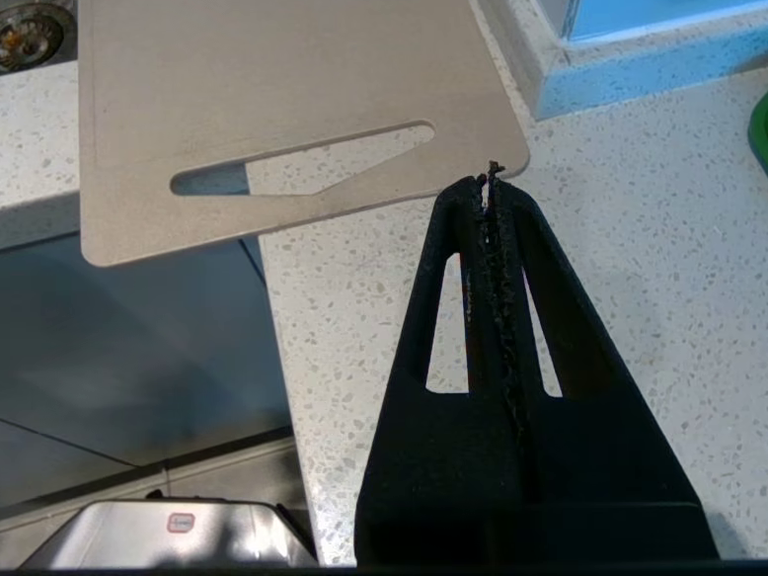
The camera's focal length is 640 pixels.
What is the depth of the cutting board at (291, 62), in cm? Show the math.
Real size ≈ 25.4 cm
Edge pixels: (79, 64), (491, 61)
Size in pixels = √((491 − 79)² + (64 − 61)²) = 412 px
Distance from the camera = focal length × real size ÷ size in pixels = 640 × 25.4 ÷ 412 = 39.5 cm
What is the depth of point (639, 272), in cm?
33.7
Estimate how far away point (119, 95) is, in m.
0.380
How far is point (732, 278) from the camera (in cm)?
33.6
